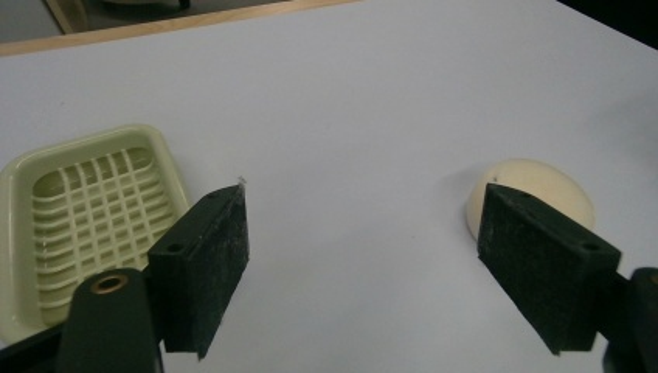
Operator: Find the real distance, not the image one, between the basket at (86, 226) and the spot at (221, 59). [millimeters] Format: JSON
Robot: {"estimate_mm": 201}
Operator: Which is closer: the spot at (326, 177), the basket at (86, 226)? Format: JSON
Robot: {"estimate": "basket at (86, 226)"}
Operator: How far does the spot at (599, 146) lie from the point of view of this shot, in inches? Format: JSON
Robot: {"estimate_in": 10.8}
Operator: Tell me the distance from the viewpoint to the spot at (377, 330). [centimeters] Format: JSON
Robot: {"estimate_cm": 17.3}
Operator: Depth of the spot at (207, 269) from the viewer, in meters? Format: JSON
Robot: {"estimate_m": 0.072}
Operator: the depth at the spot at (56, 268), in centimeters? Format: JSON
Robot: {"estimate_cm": 16.7}
